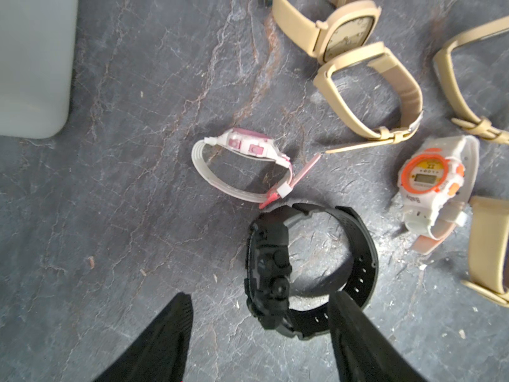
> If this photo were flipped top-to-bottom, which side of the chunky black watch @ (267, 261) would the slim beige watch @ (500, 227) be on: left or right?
right
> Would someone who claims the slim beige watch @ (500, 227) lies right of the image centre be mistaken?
no
